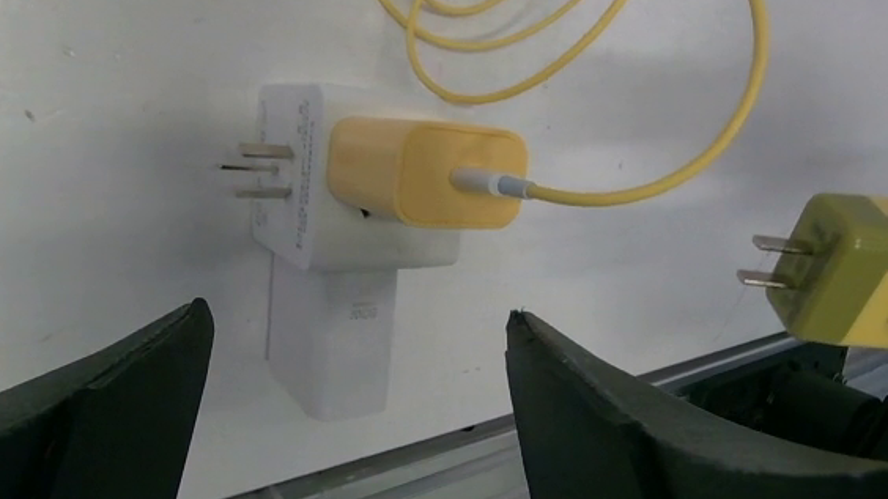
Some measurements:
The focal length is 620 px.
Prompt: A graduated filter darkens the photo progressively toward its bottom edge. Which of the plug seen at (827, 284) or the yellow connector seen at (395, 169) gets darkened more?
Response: The plug.

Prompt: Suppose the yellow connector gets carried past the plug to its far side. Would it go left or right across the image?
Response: Right.

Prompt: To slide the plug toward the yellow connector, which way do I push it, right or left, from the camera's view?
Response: Left.

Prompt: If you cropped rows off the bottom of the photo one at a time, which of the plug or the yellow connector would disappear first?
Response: The plug.

